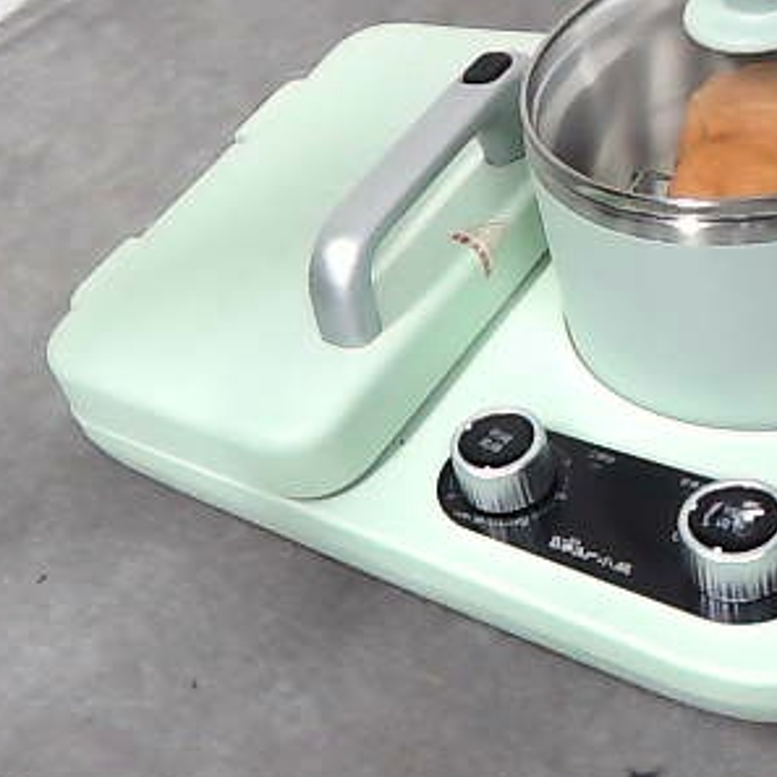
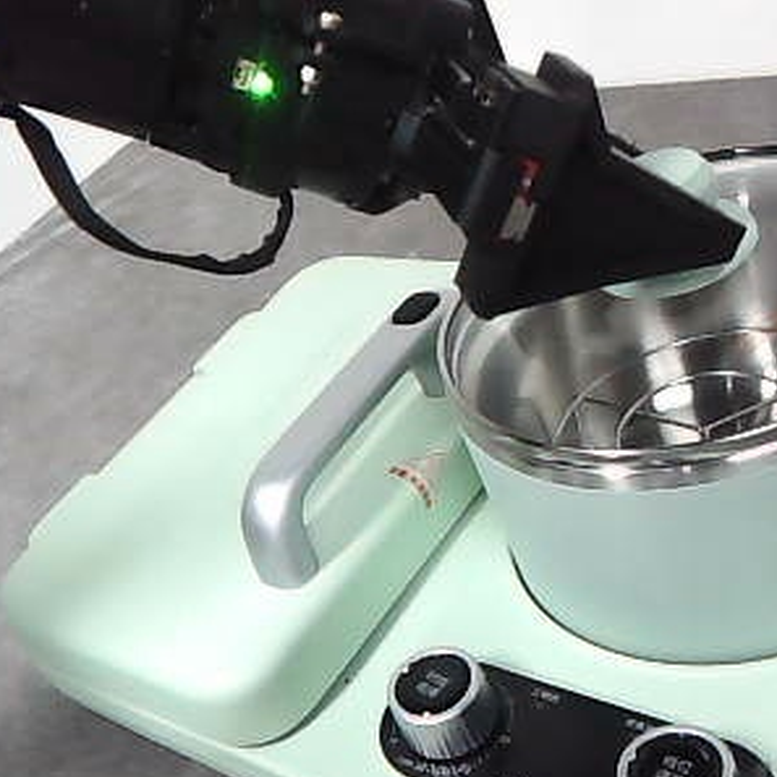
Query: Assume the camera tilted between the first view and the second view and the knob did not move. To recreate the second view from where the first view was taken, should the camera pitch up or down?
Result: Up.
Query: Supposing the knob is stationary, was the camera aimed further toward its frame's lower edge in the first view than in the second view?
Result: Yes.
